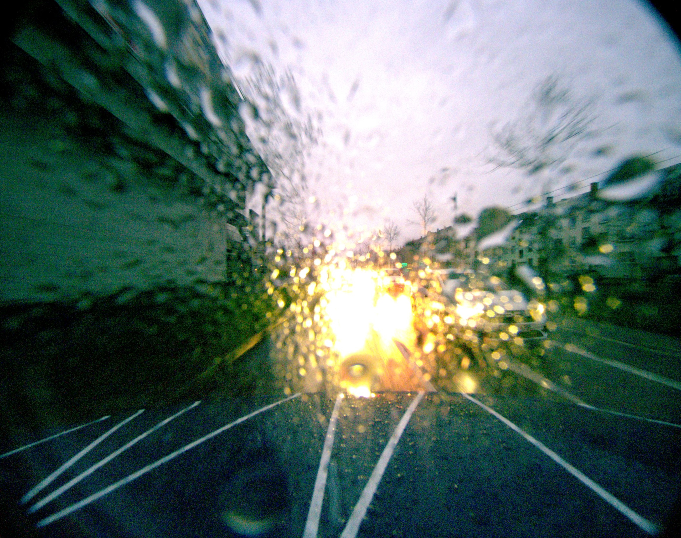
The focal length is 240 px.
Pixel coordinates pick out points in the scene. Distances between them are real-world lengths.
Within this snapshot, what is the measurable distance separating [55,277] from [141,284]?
4.57 metres

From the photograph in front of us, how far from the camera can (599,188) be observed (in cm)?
4095

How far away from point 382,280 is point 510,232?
5176 cm

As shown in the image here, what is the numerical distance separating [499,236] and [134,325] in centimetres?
6882

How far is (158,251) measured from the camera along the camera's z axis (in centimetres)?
1635

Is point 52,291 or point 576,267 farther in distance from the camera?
point 576,267

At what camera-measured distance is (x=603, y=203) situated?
3638 cm

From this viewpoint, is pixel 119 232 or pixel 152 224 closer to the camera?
pixel 119 232

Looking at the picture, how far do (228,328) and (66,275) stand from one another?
34.9ft

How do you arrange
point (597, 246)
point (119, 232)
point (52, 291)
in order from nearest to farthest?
point (52, 291), point (119, 232), point (597, 246)

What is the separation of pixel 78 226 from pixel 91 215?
92 cm

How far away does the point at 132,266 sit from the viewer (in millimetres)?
14234

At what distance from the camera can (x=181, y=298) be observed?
13.6m

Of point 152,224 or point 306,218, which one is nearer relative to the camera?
point 152,224

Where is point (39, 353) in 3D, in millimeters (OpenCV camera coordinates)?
(-6038, 1628, 4768)

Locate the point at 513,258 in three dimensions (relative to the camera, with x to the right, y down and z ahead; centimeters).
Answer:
(3861, -294, 5391)

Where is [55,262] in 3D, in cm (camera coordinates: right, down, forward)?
(-1237, -39, 1032)

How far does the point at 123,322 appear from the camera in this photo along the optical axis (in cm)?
750

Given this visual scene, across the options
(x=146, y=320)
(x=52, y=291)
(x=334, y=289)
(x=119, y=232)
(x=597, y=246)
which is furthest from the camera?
(x=597, y=246)

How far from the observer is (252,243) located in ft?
117

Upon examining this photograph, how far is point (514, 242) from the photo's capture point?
53412 millimetres

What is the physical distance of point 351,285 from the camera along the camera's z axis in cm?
2065

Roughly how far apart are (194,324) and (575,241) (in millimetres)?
46946
